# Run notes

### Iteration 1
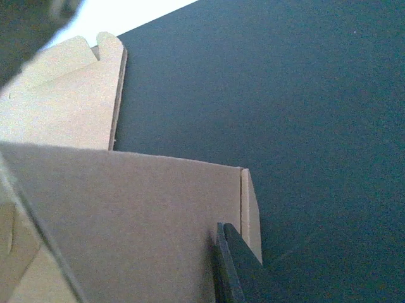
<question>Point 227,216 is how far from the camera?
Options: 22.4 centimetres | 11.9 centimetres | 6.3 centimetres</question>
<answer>11.9 centimetres</answer>

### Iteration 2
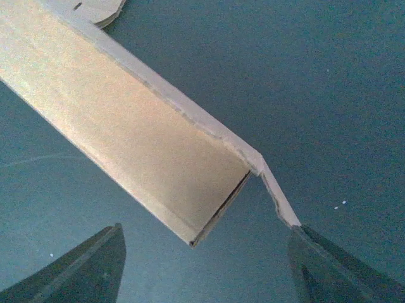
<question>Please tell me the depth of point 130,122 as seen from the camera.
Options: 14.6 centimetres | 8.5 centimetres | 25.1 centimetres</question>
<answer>14.6 centimetres</answer>
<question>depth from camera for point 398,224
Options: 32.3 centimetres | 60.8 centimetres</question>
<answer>32.3 centimetres</answer>
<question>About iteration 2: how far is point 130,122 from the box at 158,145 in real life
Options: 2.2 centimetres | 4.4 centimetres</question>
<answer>2.2 centimetres</answer>
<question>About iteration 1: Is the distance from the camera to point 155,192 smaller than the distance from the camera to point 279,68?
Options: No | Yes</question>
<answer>Yes</answer>
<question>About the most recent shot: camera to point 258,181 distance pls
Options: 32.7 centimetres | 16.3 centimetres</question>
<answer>32.7 centimetres</answer>
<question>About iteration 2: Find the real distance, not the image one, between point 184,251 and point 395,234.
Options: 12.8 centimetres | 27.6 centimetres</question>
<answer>27.6 centimetres</answer>
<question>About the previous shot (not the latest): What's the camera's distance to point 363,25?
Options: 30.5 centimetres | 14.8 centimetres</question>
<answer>30.5 centimetres</answer>
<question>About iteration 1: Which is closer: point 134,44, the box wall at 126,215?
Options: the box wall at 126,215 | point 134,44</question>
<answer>the box wall at 126,215</answer>
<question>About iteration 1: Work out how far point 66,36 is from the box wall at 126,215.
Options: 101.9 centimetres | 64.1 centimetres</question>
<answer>64.1 centimetres</answer>
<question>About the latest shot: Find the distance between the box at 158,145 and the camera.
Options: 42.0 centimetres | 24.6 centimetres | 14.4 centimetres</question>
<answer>14.4 centimetres</answer>
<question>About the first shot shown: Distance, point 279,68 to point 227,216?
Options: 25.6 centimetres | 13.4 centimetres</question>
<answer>25.6 centimetres</answer>
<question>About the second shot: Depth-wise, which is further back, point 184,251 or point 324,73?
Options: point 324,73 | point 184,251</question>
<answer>point 324,73</answer>
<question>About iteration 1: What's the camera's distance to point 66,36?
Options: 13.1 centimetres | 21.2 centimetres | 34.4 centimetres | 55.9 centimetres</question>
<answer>55.9 centimetres</answer>
